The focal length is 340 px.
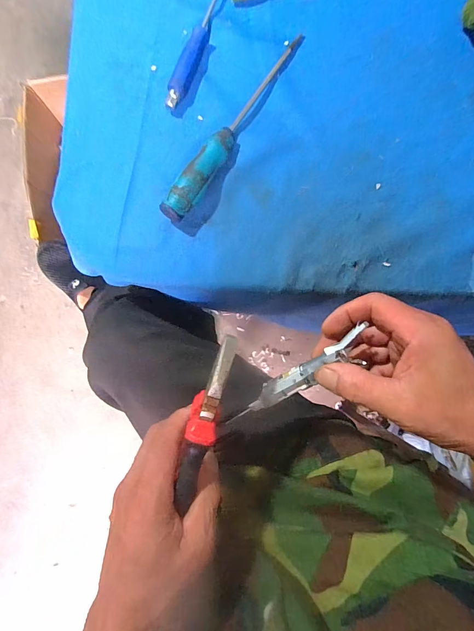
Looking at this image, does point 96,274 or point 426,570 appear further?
point 96,274

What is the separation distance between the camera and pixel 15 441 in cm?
94.7

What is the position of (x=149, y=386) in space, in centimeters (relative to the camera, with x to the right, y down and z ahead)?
(-9.2, 7.5, 35.8)

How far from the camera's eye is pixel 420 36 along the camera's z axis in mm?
370

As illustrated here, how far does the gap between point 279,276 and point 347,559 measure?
258mm

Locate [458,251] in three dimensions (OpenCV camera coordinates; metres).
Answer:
(0.227, -0.066, 0.349)

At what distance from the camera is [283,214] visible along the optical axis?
356mm

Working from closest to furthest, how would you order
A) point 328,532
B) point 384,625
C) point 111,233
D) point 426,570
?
point 384,625 → point 426,570 → point 328,532 → point 111,233

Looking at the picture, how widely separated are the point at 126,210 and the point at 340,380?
272 millimetres

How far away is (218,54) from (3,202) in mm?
924

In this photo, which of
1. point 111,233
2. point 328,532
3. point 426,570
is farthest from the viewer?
point 111,233

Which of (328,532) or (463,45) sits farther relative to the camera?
(463,45)

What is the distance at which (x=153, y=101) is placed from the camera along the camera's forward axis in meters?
0.367

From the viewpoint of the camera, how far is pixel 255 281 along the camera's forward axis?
0.353 metres

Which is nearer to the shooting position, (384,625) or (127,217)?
(384,625)

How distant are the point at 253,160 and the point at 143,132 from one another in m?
0.123

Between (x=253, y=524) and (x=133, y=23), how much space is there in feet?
1.784

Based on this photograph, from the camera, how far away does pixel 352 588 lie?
10.43 inches

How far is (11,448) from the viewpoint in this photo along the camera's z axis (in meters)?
0.945

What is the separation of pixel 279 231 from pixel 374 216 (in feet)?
0.330

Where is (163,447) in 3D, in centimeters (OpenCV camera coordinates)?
(-5.3, 9.5, 24.5)

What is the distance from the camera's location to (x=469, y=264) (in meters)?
0.347

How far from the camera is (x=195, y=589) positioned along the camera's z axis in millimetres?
324
